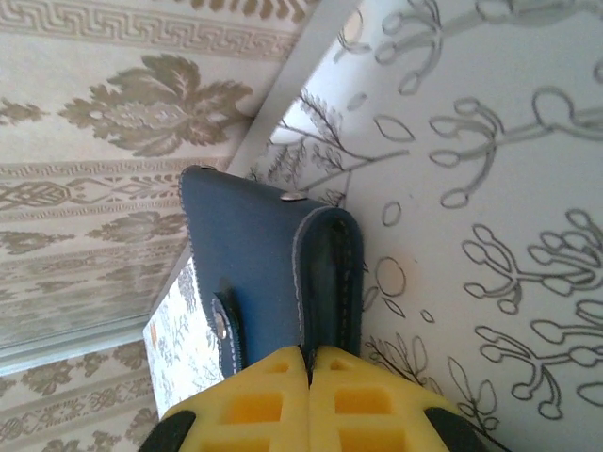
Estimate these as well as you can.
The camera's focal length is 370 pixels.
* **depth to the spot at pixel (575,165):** 47 mm.
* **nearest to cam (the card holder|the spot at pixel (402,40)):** The spot at pixel (402,40).
